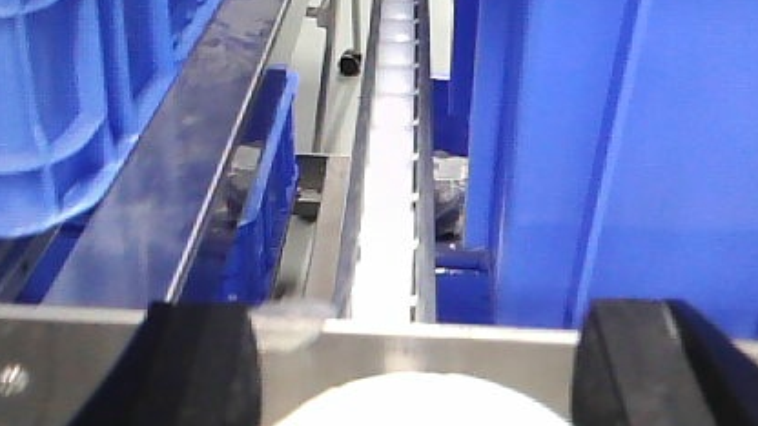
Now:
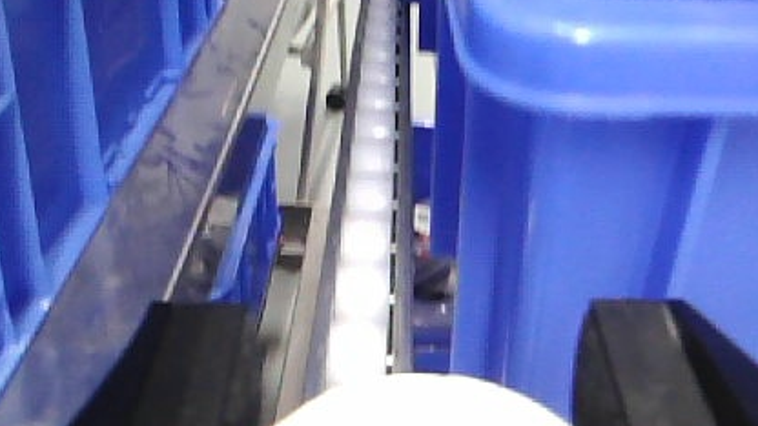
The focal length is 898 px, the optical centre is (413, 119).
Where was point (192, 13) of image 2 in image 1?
out of view
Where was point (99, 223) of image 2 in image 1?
[171, 86]
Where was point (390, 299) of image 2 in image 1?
[415, 156]
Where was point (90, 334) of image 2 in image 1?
[173, 157]
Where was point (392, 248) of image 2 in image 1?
[416, 120]
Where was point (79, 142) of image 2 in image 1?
[154, 19]
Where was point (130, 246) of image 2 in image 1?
[199, 102]
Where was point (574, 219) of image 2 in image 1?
out of view
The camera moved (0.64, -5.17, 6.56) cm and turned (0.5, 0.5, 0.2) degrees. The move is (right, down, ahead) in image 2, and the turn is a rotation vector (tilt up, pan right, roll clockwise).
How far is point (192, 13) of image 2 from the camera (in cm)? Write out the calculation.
Match in image 1: out of view, so can't triangulate
Estimated depth ≈ 52.9 cm
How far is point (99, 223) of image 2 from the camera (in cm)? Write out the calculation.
Match in image 1: (171, 86)
Lens distortion: small
Without the rotation = (171, 86) rotated by (-0.5, -0.5, -0.2) degrees = (163, 95)
Parallax in y = 95 - 223 = -128 px
Pixels from centre = 95 - 119 = -24 px
Depth = (focal length * move down - pixels from centre * move ahead) / parallax = (898 * (-5.17) - (-24) * 6.56) / (-128) = (-4642.66 - (-157.44)) / (-128) = -4485.22 / (-128) = 35.0 cm
